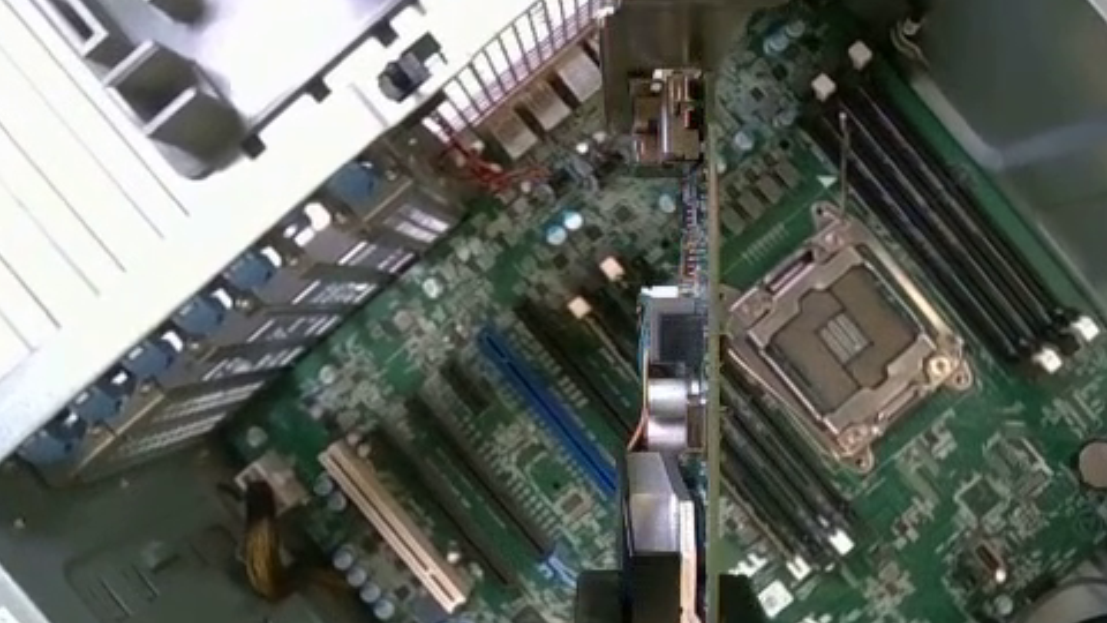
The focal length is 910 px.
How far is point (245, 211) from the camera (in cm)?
24.1
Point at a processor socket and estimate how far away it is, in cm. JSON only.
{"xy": [838, 333], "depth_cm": 38.7}
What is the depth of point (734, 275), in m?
0.388
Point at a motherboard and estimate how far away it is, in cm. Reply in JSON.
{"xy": [930, 462], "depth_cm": 39.0}
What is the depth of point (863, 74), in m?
0.381
